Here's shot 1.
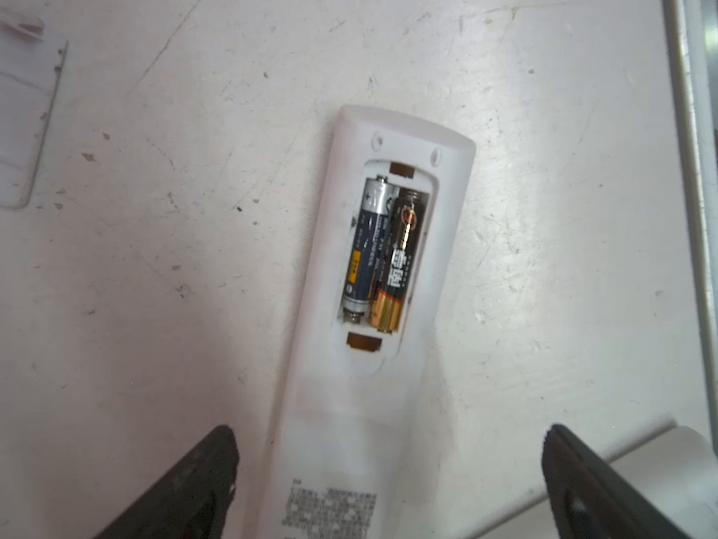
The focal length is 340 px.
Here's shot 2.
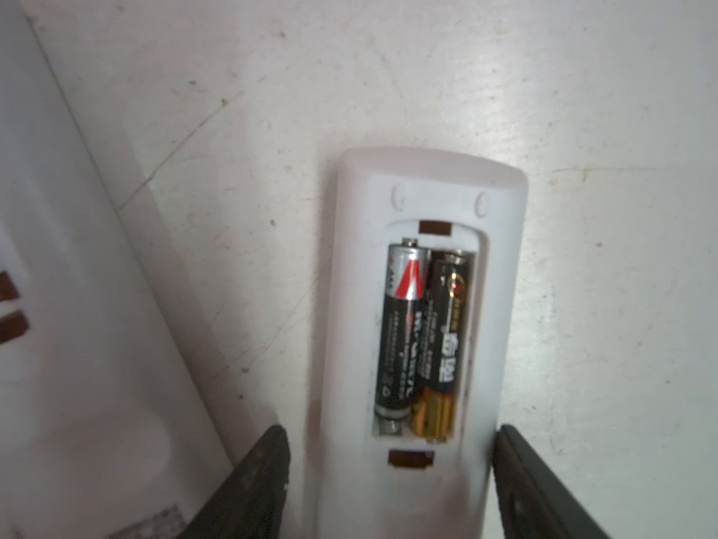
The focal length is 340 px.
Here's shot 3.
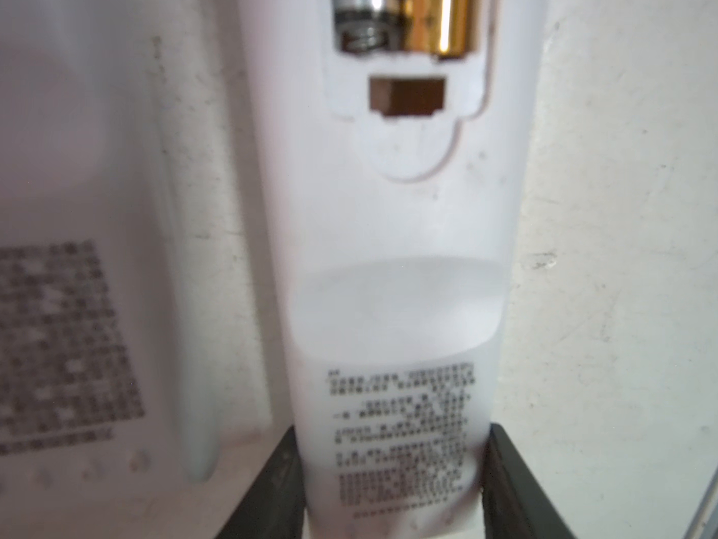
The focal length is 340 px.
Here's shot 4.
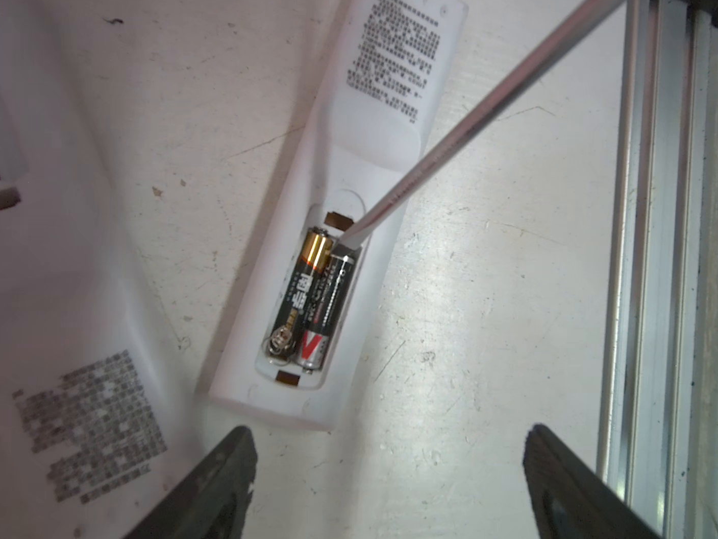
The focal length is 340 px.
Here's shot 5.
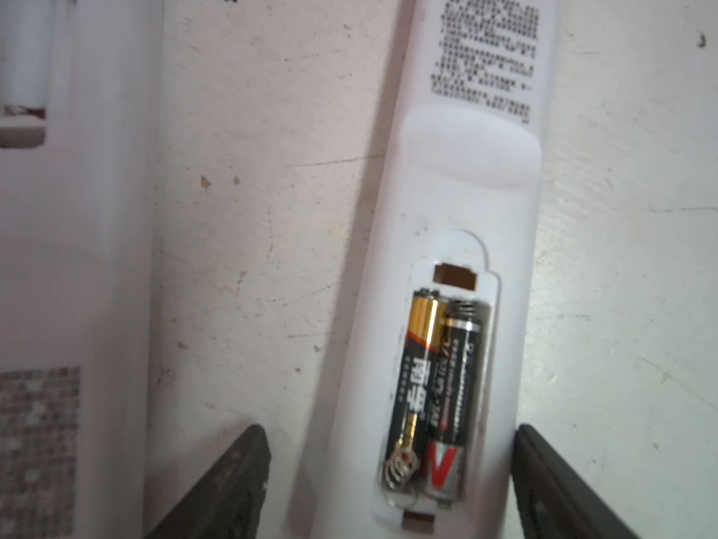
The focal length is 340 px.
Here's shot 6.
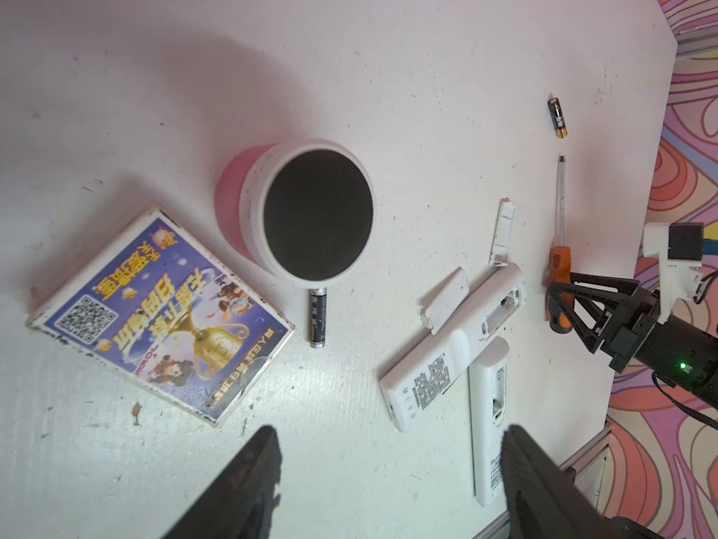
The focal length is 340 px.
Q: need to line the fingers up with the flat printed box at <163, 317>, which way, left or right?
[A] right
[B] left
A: [B] left
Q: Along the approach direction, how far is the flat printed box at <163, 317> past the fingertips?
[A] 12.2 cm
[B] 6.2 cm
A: [B] 6.2 cm
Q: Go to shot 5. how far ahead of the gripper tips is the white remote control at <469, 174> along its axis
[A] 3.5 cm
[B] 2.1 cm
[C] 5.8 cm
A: [A] 3.5 cm
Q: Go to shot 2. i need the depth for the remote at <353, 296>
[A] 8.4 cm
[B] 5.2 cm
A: [A] 8.4 cm
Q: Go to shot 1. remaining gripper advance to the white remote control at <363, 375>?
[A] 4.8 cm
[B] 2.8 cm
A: [B] 2.8 cm
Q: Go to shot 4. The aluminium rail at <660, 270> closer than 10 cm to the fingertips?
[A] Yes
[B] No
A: [B] No
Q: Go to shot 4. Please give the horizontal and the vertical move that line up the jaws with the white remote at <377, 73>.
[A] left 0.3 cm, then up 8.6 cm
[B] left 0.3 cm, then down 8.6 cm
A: [A] left 0.3 cm, then up 8.6 cm
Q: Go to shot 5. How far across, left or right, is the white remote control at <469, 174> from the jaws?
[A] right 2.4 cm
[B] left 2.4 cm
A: [A] right 2.4 cm
